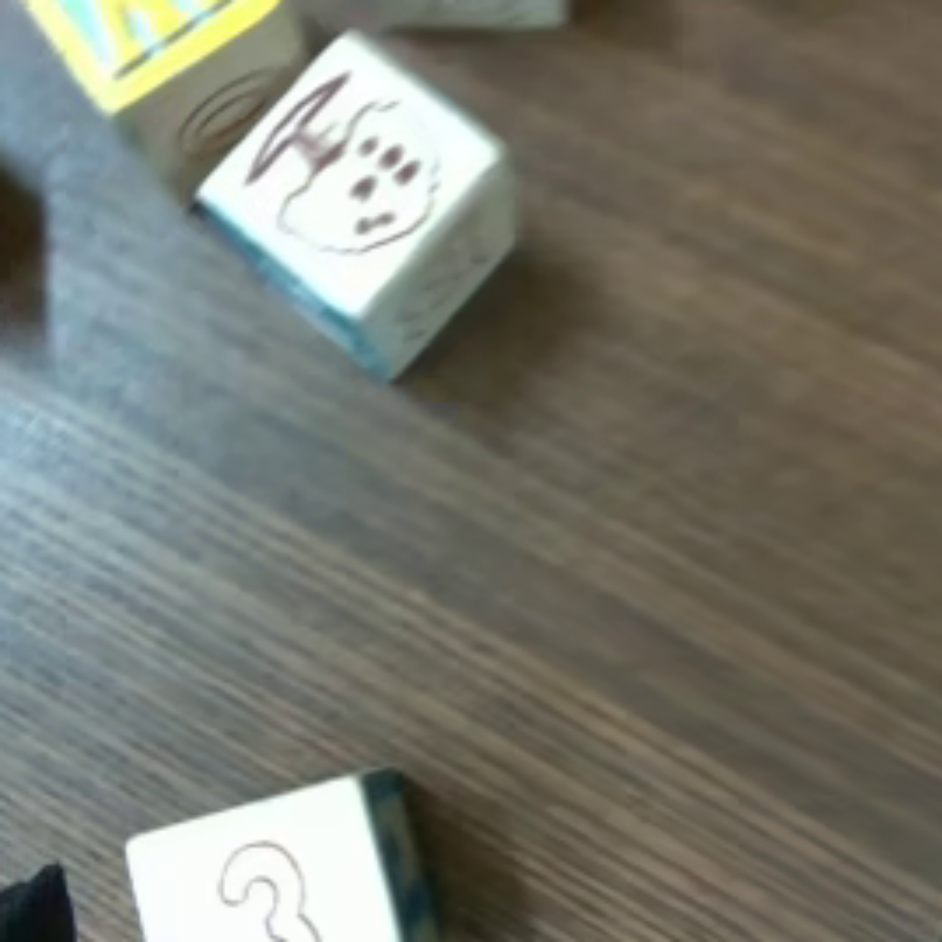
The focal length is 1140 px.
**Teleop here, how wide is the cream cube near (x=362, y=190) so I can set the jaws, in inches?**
Just about 1.5 in.

